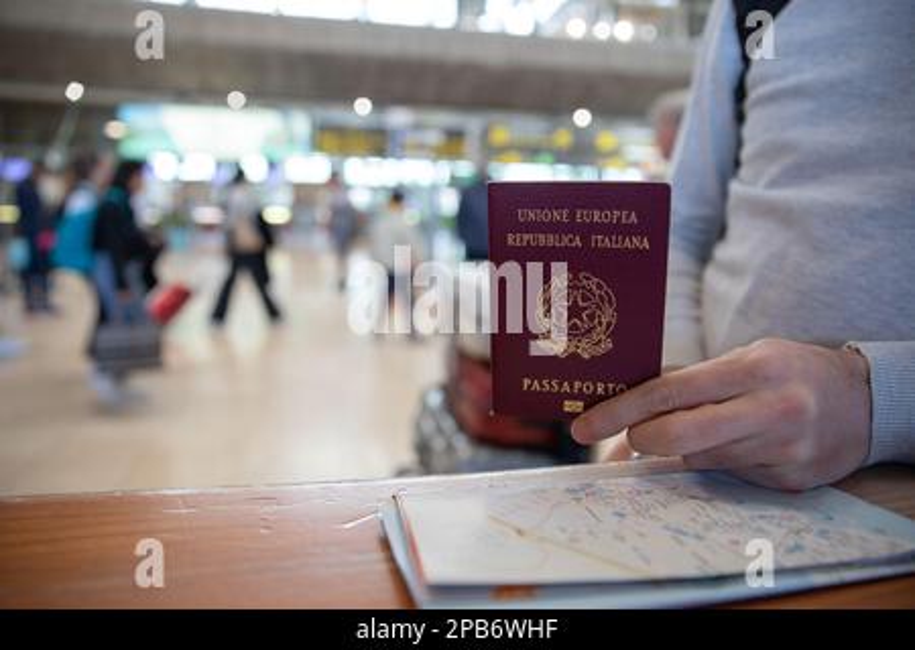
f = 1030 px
How wide does the burgundy passport cover measure in inches?
My estimate is 3.6 in.

distance camera the burgundy passport cover
In inches, please.
Around 21.0 in.

